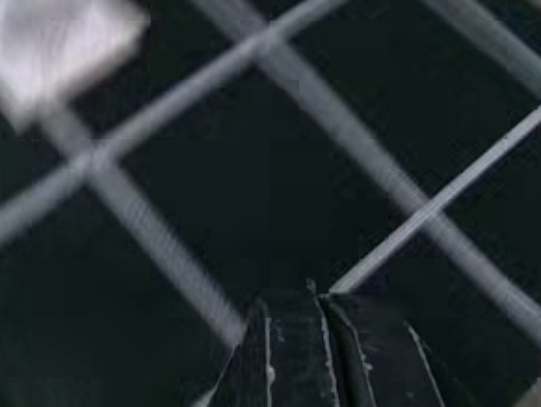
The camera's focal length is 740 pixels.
Q: Please tell me the depth of the point at (88, 43) as seen from the camera. Report lengths in cm. Roughly is fine. Leave out the unit.
A: 12
Q: Please tell me the depth of the point at (296, 257) as seen from the camera. Report lengths in cm. Roughly is fine. Leave out the unit.
A: 11
Q: Please tell me the depth of the point at (385, 39) as seen from the camera. Report lengths in cm. Roughly is fine. Leave out the unit.
A: 13
